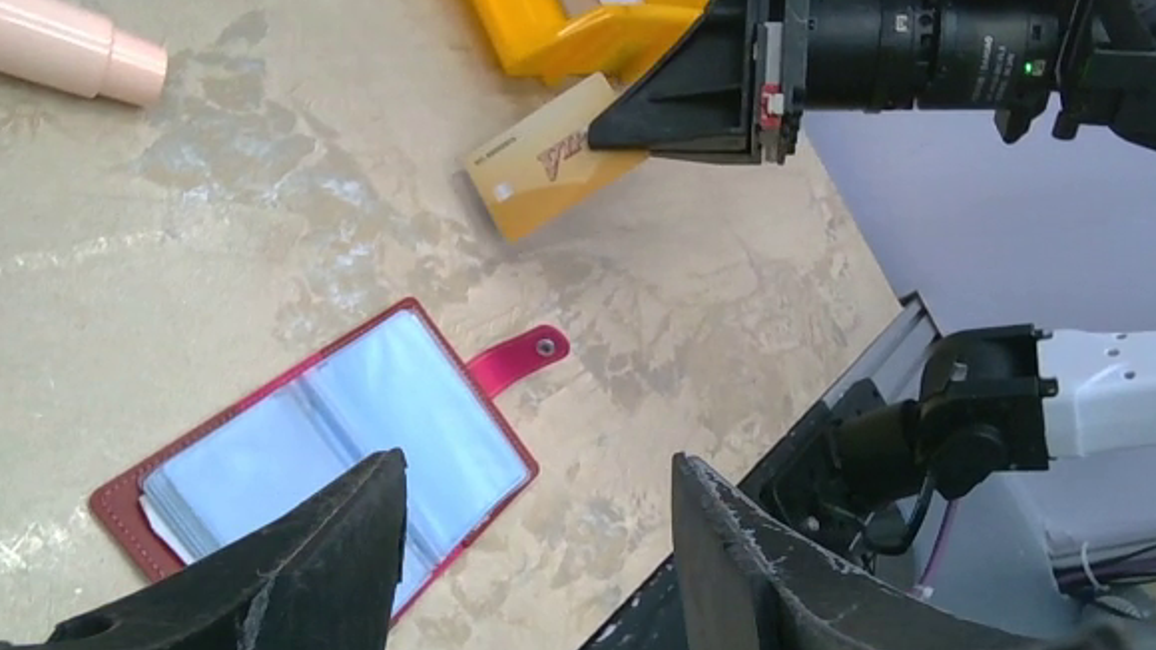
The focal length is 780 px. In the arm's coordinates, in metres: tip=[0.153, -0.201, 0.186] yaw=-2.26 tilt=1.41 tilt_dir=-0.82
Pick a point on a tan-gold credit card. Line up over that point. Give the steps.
Tan-gold credit card: pixel (533, 172)
Spot straight below the gripper: (231, 610)
Offset right in the image: about 0.087 m
Offset up in the image: about 0.217 m
Image right, in the arm's axes = (cos(yaw), sin(yaw)) = (cos(-2.26), sin(-2.26)) = (-0.636, -0.772)
Image up, in the arm's axes = (-sin(yaw), cos(yaw)) = (0.772, -0.636)
Move = offset right * image right + offset up * image up = 0.087 * (-0.636, -0.772) + 0.217 * (0.772, -0.636) = (0.112, -0.205) m
Goal = tip + move = (0.153, -0.201) + (0.112, -0.205) = (0.265, -0.406) m
Length of the move = sqrt(0.112^2 + (-0.205)^2) = 0.234 m
Lined up before the move (within 0.02 m)? 0.234 >= 0.02, so no
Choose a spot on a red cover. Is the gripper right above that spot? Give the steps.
Red cover: pixel (533, 351)
Spot straight below the gripper: (231, 610)
Offset right in the image: about 0.107 m
Offset up in the image: about 0.130 m
Image right, in the arm's axes = (cos(yaw), sin(yaw)) = (cos(-2.26), sin(-2.26)) = (-0.636, -0.772)
Image up, in the arm's axes = (-sin(yaw), cos(yaw)) = (0.772, -0.636)
Move = offset right * image right + offset up * image up = 0.107 * (-0.636, -0.772) + 0.130 * (0.772, -0.636) = (0.032, -0.165) m
Goal = tip + move = (0.153, -0.201) + (0.032, -0.165) = (0.185, -0.366) m
Length of the move = sqrt(0.032^2 + (-0.165)^2) = 0.168 m
Lined up (within 0.02 m)? 0.168 >= 0.02, so no
